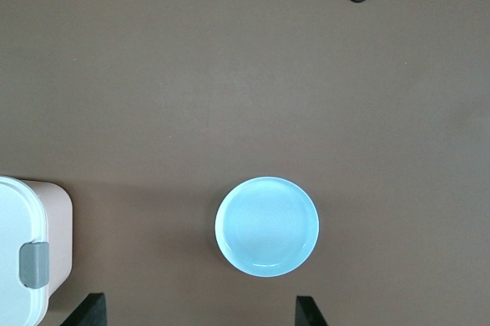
measured fingertip distance to the blue plate at 266,219: 43 cm
L/R of the white container at 14,223 w.r.t. gripper: left
fingertip approach distance the white container at 14,223: 28 cm
